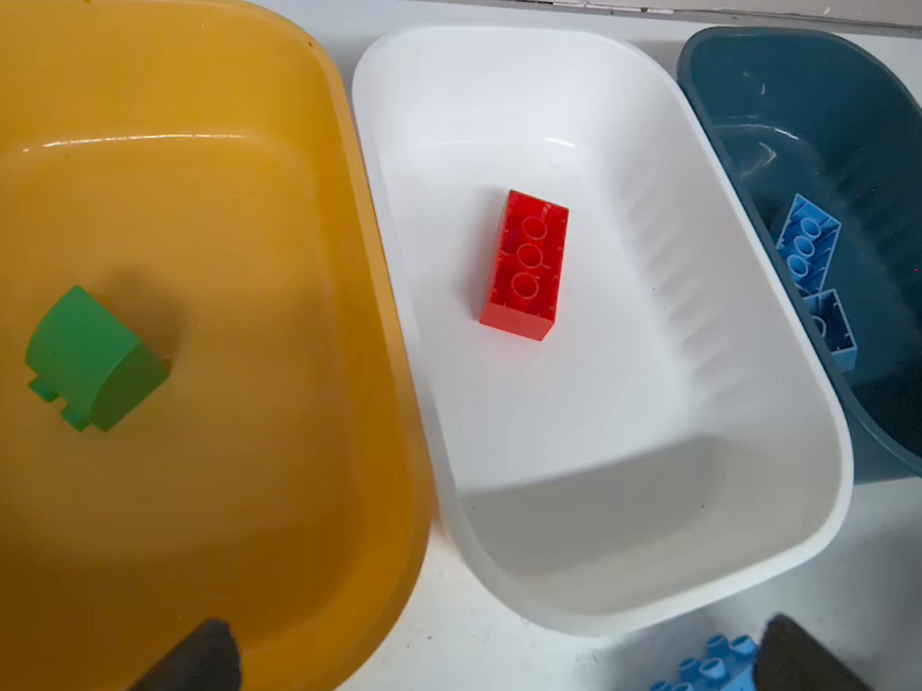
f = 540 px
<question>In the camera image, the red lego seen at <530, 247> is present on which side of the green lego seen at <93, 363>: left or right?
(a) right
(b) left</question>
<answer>(a)</answer>
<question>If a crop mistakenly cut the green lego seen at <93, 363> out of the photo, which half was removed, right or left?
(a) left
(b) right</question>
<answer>(a)</answer>
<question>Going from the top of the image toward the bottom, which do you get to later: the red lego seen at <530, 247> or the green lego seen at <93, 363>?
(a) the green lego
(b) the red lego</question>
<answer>(a)</answer>
